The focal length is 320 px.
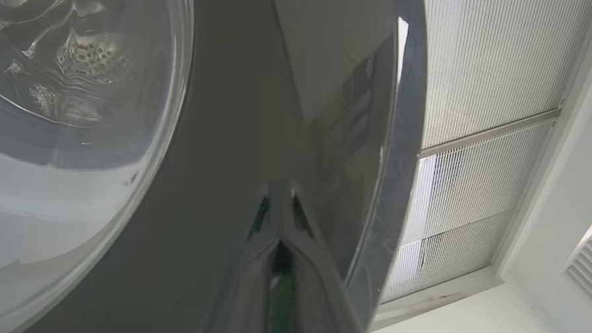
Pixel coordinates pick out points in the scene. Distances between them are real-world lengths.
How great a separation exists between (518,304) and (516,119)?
139.3cm

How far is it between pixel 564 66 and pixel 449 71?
748mm

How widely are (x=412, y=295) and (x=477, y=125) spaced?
1433 millimetres

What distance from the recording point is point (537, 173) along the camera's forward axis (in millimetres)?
2148

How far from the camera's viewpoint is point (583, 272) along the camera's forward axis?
2.060m

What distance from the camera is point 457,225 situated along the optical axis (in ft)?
7.505

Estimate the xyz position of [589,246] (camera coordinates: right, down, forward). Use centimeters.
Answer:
(177.1, 48.3, 200.4)

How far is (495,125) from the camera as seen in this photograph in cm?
186.1

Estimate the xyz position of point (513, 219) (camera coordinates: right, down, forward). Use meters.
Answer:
(1.565, 0.383, 2.402)

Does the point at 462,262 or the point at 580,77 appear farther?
the point at 462,262

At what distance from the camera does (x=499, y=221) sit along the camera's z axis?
2.381 meters

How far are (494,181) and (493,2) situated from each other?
115.6cm

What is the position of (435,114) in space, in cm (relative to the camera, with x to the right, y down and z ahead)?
(73.1, -27.5, 169.7)

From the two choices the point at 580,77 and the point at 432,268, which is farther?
the point at 432,268

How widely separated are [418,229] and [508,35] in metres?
1.270

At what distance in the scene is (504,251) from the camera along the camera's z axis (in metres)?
2.526

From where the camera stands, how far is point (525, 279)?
243.2 cm

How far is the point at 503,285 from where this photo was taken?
2.520 meters

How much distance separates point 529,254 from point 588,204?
590 mm

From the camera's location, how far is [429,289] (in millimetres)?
2601

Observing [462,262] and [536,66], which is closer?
[536,66]
